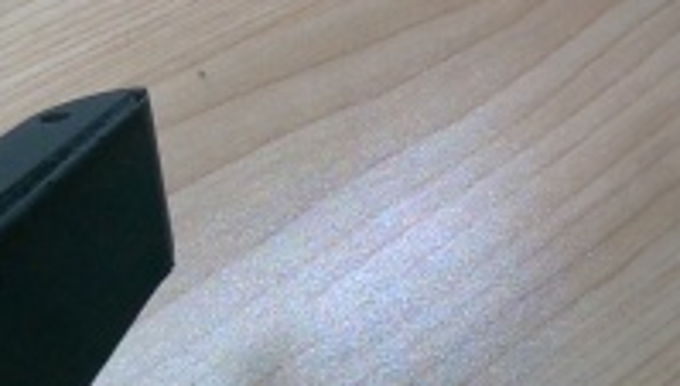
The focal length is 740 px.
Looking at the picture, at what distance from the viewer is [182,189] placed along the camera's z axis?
0.153 m

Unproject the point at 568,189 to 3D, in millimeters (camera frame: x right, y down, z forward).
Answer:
(46, -1, 146)

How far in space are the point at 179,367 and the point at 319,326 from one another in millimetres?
24

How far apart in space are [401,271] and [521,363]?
0.028 metres

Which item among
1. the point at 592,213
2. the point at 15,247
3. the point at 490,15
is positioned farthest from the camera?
the point at 490,15

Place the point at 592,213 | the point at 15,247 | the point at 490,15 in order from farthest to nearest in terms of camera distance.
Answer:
the point at 490,15 → the point at 592,213 → the point at 15,247

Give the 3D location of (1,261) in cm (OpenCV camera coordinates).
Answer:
(-2.8, 0.5, 6.9)

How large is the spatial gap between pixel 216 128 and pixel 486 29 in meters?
0.062

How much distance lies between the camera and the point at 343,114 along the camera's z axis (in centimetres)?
15.7

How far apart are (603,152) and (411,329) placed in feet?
0.177

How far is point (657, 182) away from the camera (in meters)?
0.145

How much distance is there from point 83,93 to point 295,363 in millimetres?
73

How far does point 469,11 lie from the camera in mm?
166

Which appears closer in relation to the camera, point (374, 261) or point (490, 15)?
point (374, 261)

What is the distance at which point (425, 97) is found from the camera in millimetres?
157

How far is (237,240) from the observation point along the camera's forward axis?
0.485 feet

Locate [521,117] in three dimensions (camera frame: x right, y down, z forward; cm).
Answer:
(3.9, -1.6, 15.4)

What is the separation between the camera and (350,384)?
0.135 metres

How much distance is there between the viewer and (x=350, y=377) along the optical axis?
13.5 cm

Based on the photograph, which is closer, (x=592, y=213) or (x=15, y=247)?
(x=15, y=247)

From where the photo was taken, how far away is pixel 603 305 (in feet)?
0.445

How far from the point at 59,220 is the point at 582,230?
0.099m

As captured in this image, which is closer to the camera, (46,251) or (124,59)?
(46,251)
